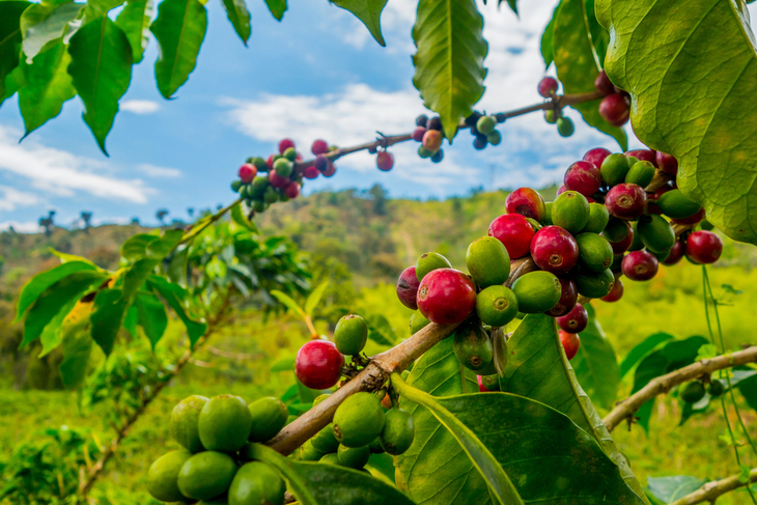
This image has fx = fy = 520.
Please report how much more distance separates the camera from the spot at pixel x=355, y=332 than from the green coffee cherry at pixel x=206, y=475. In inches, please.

1.3

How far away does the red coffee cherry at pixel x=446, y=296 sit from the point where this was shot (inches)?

5.7

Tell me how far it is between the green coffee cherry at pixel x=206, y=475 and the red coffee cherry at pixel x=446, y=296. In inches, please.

2.9

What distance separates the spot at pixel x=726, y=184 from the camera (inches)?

5.7

